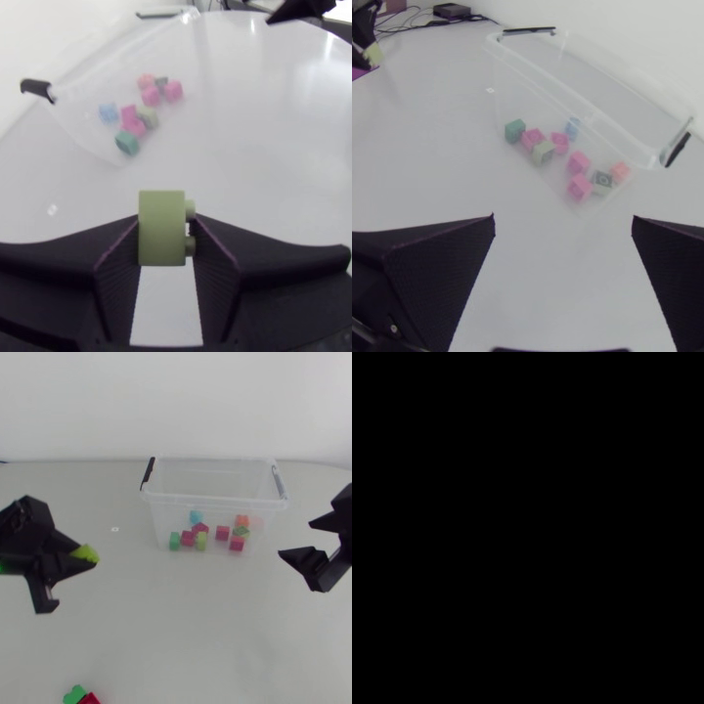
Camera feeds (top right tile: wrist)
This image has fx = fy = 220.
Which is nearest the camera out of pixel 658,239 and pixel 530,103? Pixel 658,239
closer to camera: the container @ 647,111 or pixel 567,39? The container @ 647,111
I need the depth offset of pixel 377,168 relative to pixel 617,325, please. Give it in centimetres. 9.9 centimetres
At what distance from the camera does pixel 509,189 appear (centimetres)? 33.6 centimetres
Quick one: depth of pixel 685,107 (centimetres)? 25.0 centimetres
